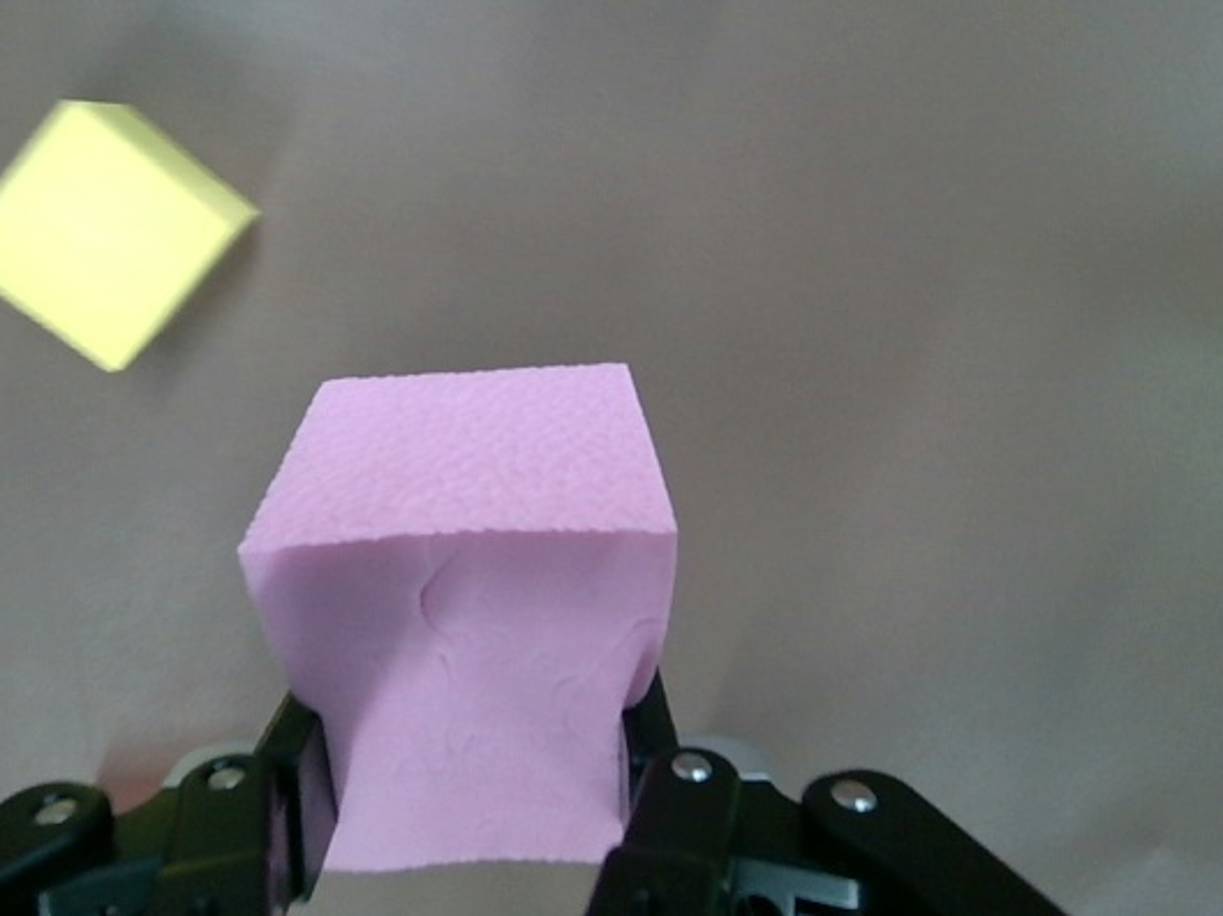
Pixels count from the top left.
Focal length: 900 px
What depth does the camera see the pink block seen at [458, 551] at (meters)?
0.123 meters.
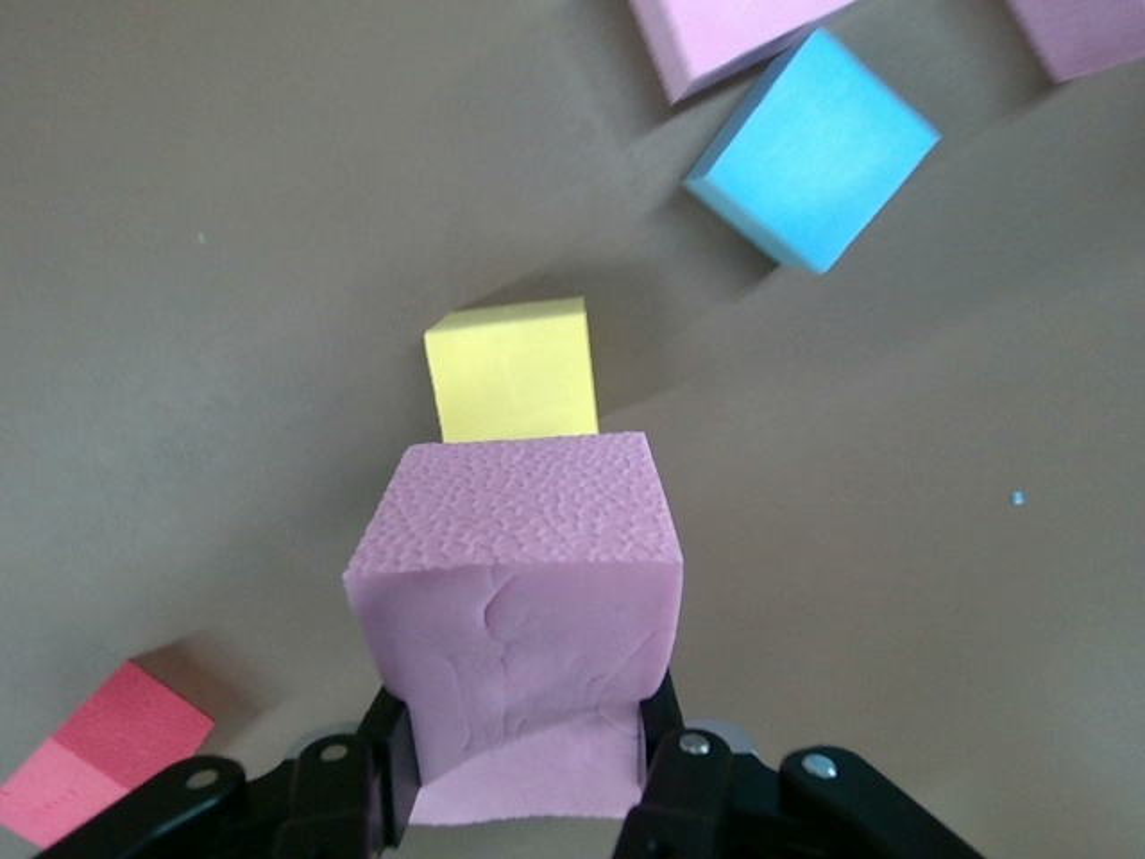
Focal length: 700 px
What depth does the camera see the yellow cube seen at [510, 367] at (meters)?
0.268 meters.
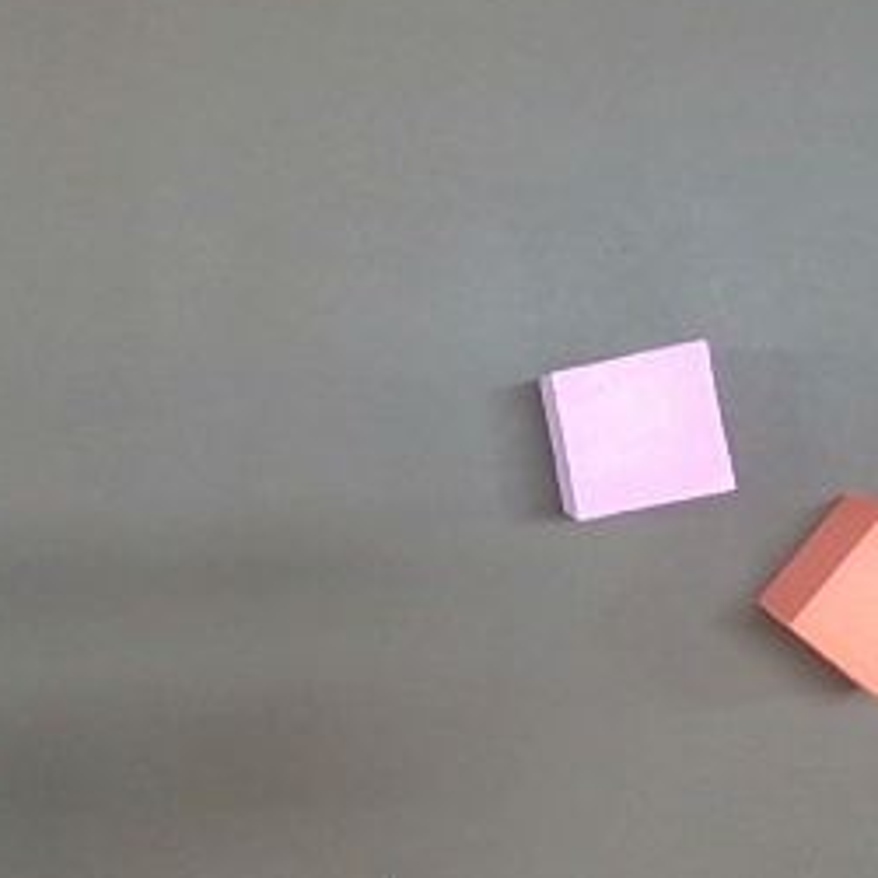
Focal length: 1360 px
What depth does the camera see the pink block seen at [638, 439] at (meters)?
0.531 meters.
